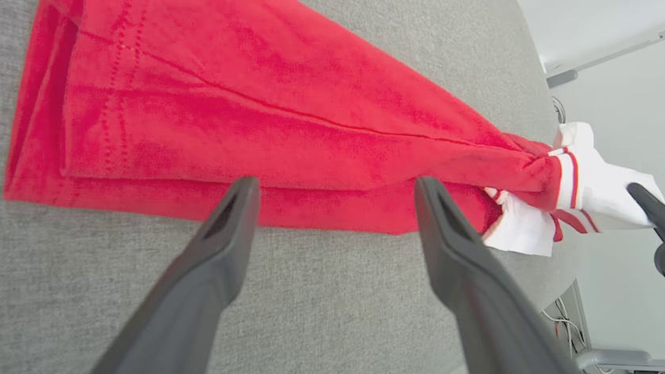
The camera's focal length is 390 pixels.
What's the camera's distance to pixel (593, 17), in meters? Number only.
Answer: 0.949
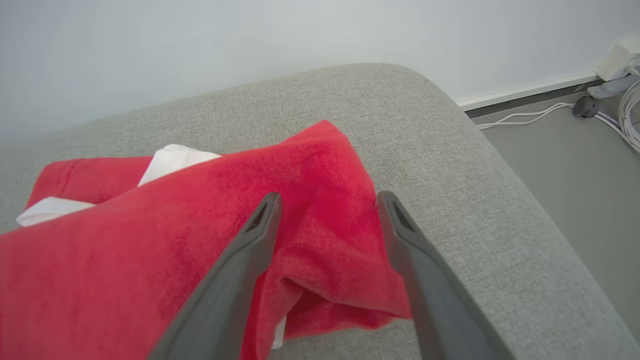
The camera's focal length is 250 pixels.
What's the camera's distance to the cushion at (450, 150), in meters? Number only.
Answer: 0.196
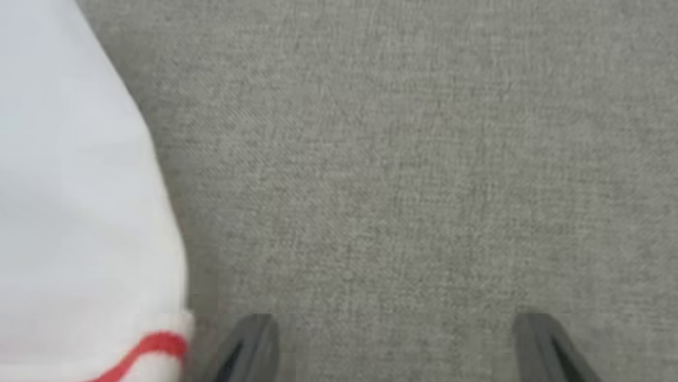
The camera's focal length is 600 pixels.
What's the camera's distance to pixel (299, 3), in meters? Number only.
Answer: 0.161
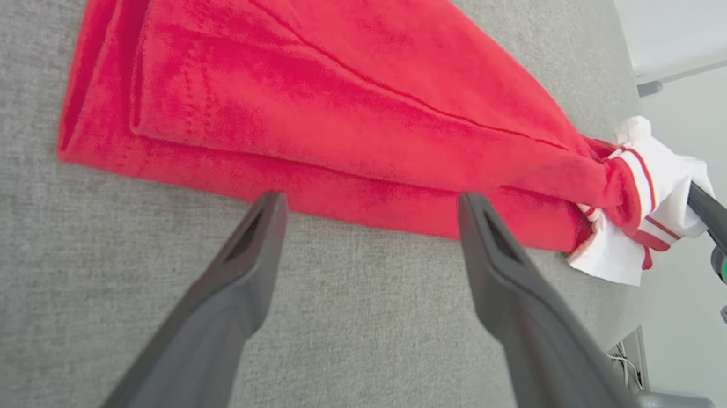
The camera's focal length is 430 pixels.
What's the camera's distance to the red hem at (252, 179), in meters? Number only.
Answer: 0.124
